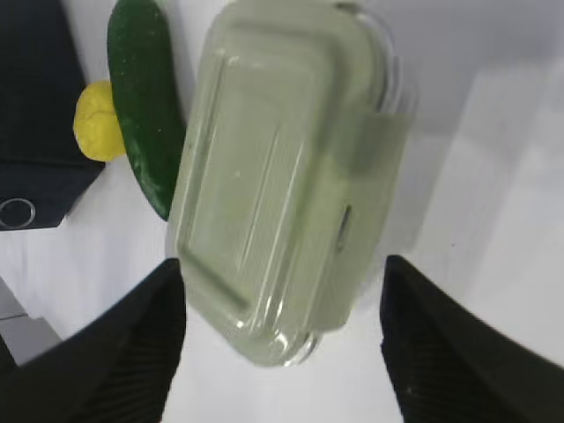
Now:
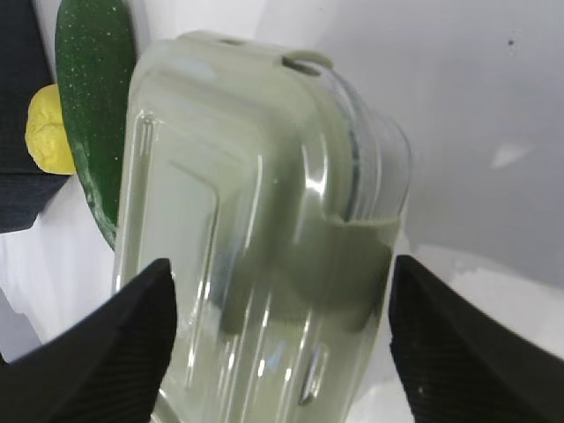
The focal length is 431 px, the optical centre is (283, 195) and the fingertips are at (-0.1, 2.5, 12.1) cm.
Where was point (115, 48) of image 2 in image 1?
[157, 44]
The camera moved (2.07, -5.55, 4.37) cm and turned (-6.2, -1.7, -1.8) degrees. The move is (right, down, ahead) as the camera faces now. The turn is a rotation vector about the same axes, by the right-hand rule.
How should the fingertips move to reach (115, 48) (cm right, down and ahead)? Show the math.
Same point in image 1: (157, 44)
Lens distortion: small
Corrected for the turn = (157, 44) rotated by (6.2, 1.7, 1.8) degrees = (171, -13)
Disparity in y = -13 - 48 = -61 px
Pixels from centre = -13 - 195 = -208 px
Depth = (focal length * move down - pixels from centre * move ahead) / disparity = (431 * (-5.55) - (-208) * 4.37) / (-61) = (-2392.05 - (-908.96)) / (-61) = -1483.09 / (-61) = 24.3 cm
Right of the camera = (x - centre x) * depth / focal length = (115 - 283) * 24.3 / 431 = -9.5 cm
Down from the camera = (y - centre y) * depth / focal length = (48 - 195) * 24.3 / 431 = -8.3 cm
From the fingertips = (right, down, depth) - fingertips = (-9.5, -8.3, 24.3) - (-0.1, 2.5, 12.1) = (-9.4, -10.8, 12.2) cm
Between the fingers? no
